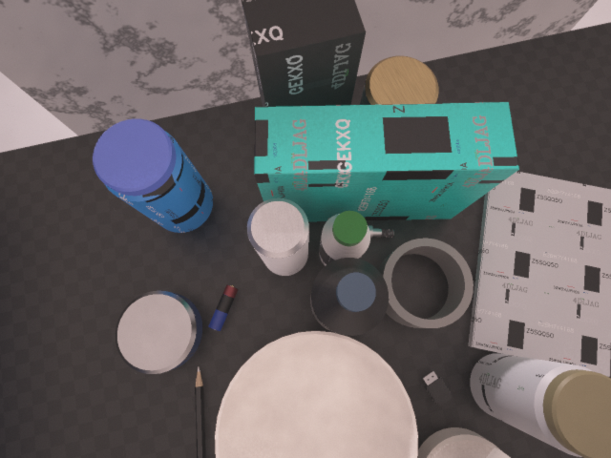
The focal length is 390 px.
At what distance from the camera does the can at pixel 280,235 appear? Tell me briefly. Approximately 32.8 centimetres.
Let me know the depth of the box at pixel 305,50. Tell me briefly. The camera is 33.3 centimetres from the box at pixel 305,50.
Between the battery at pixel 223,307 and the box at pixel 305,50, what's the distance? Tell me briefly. I'd say 27.5 centimetres.
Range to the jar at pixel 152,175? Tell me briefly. Approximately 32.7 centimetres.
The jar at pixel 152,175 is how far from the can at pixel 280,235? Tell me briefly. The distance is about 11.8 centimetres.
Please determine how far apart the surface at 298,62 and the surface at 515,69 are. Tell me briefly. I'd say 33.8 centimetres.
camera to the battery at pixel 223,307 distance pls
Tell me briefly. Somewhere near 43.1 centimetres.
